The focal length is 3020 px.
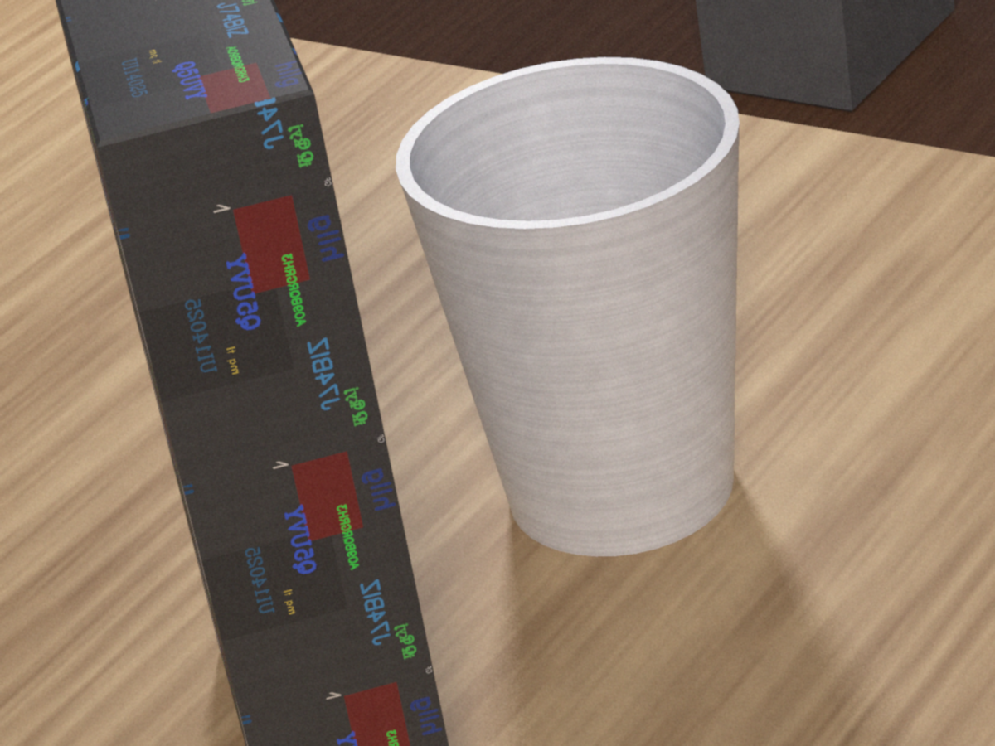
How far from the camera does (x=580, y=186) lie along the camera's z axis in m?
0.704

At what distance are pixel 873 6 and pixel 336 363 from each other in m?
1.739

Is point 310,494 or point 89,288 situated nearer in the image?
point 310,494

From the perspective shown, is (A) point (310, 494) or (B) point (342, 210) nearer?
(A) point (310, 494)

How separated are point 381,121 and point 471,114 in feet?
0.663

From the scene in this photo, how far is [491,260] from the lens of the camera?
2.105ft

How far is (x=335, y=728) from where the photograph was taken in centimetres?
59.3

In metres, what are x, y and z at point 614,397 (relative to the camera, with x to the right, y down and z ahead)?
(0.026, 0.005, 0.660)

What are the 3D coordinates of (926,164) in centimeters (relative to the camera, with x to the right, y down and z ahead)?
(11.6, -5.7, 81.8)

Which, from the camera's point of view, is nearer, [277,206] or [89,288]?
[277,206]

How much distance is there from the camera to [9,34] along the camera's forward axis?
0.978 m

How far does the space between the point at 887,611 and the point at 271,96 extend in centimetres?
20.9

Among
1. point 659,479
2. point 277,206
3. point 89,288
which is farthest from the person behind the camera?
point 89,288

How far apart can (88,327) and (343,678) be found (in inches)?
9.83

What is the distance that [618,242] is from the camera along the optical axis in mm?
634

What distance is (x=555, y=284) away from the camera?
640mm

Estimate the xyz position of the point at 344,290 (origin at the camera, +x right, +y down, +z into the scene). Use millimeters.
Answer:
(-28, -15, 544)

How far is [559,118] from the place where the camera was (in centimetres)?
69.7

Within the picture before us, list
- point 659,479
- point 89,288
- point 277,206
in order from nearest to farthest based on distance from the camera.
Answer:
point 277,206, point 659,479, point 89,288

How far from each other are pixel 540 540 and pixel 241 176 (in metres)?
0.193

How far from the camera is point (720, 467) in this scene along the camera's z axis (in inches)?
27.24

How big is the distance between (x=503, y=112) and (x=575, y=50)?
1725 millimetres

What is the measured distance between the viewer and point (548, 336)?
65.0 cm
